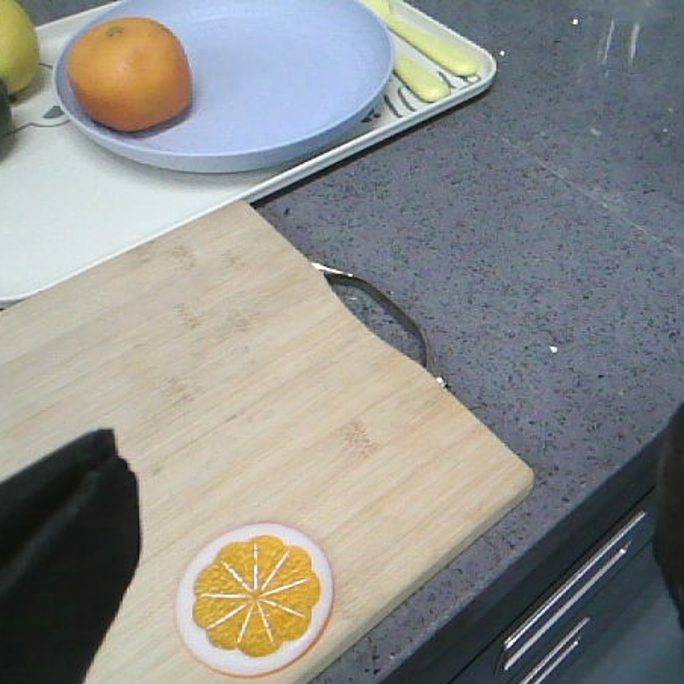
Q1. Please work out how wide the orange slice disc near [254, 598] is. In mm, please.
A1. The physical width of the orange slice disc near [254, 598] comes out to 58 mm.

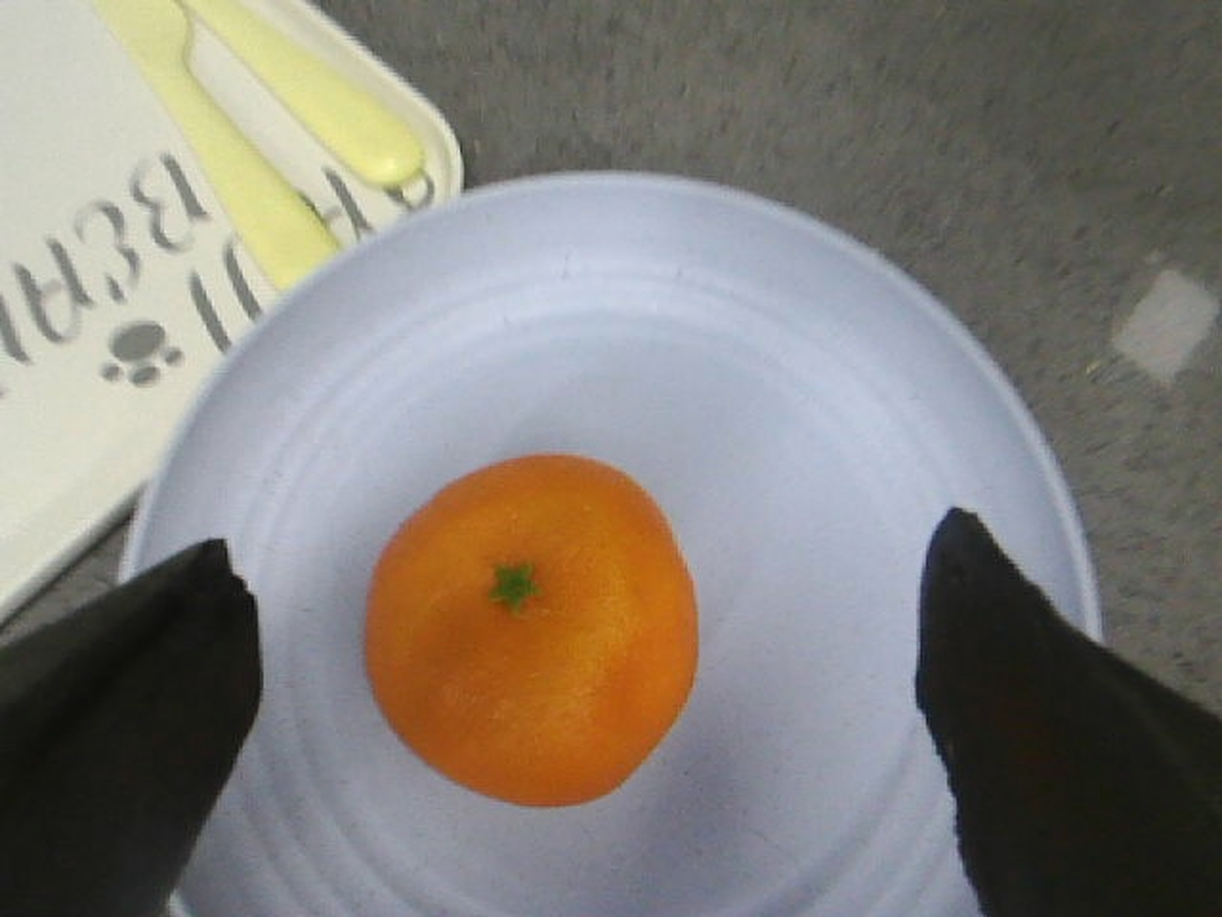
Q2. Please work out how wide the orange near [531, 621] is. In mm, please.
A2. The physical width of the orange near [531, 621] comes out to 67 mm.

